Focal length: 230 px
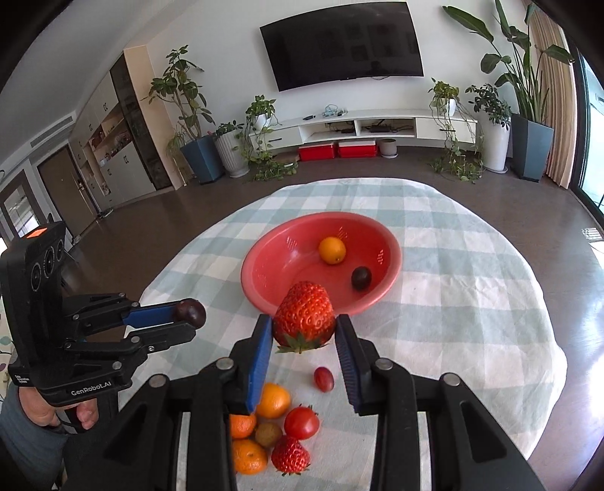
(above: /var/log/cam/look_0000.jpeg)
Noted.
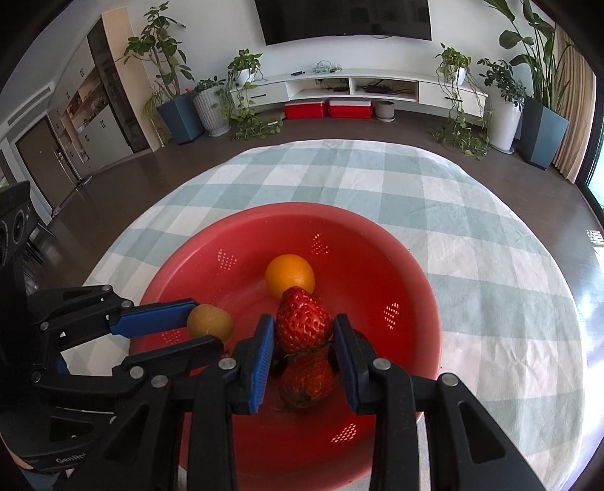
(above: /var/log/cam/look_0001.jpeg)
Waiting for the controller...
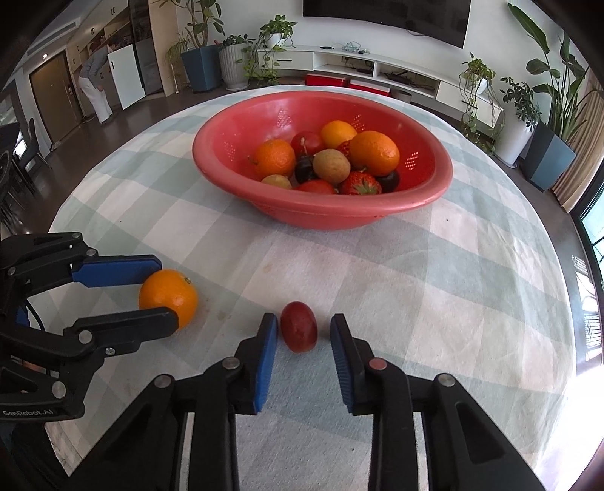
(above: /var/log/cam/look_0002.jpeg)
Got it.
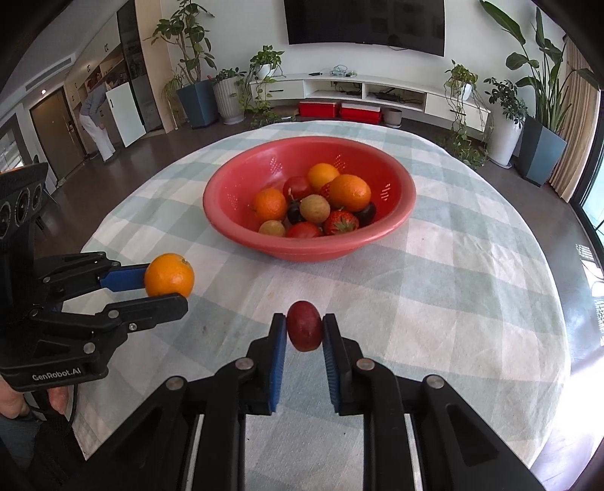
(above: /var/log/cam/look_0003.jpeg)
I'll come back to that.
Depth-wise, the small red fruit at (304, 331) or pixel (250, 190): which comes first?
the small red fruit at (304, 331)
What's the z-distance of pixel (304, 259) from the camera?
roughly 7.5 inches
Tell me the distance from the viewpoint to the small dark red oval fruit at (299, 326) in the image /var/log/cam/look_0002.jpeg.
roughly 4.5 inches
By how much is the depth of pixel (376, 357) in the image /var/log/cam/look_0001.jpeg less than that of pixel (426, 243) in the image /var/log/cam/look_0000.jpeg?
9.5 inches
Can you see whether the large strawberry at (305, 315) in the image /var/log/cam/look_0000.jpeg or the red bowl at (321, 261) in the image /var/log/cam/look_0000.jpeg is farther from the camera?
the red bowl
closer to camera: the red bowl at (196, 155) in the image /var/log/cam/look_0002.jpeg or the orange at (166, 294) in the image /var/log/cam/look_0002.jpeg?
the orange
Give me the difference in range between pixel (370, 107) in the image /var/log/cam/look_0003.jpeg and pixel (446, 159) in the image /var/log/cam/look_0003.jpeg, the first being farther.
roughly 48.6 inches
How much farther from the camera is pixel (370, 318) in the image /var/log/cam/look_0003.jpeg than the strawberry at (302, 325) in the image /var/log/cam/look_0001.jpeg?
2.3 inches
